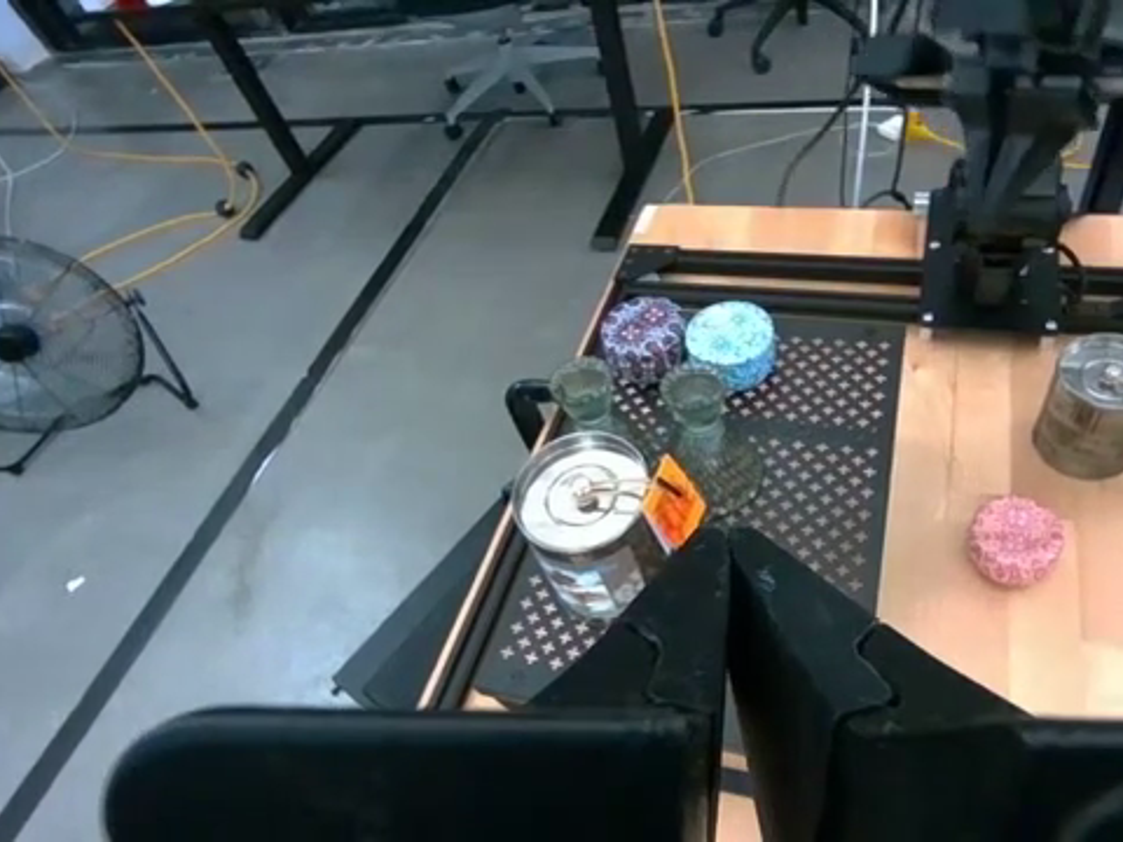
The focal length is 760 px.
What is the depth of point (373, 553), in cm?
170.6
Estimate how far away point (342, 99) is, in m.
3.268
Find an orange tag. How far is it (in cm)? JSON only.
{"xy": [672, 501], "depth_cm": 40.8}
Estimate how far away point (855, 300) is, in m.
0.757
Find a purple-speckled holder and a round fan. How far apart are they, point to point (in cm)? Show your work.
Purple-speckled holder: at (646, 319), depth ≈ 55.2 cm
Round fan: at (17, 328), depth ≈ 191.3 cm
Offset across the image ≈ 162.5 cm
Depth offset = 191.3 - 55.2 = 136.1 cm
Straight-line distance = sqrt(offset across the image^2 + depth offset^2) = sqrt(162.5^2 + 136.1^2) = 212.0 cm
